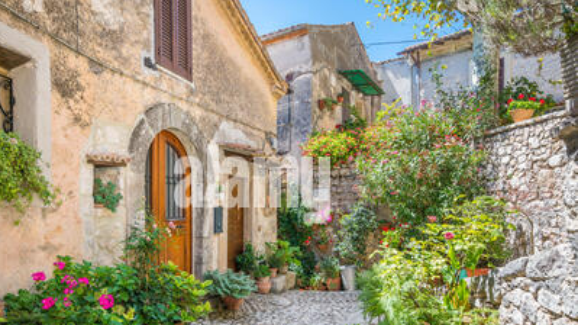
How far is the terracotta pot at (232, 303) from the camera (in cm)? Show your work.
Edge pixels: (222, 300), (243, 302)
Real span ≈ 32.2 cm
Span in the image = √((243 - 222)² + (302 - 300)²) = 21 px
Focal length ≈ 360 px
Depth = focal length · real span / span in the image = 360 · 32.2 / 21 = 552.0 cm
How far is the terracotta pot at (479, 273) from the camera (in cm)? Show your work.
Edge pixels: (466, 271), (490, 270)
Real span ≈ 27.1 cm
Span in the image = √((490 - 466)² + (271 - 270)²) = 24 px
Depth = focal length · real span / span in the image = 360 · 27.1 / 24 = 406.5 cm
